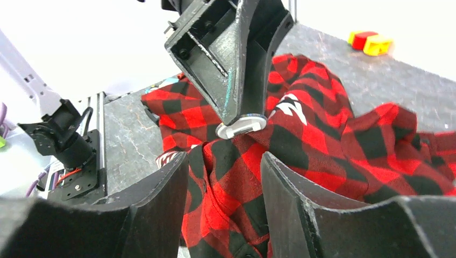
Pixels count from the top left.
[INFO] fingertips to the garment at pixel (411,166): 27.6 centimetres
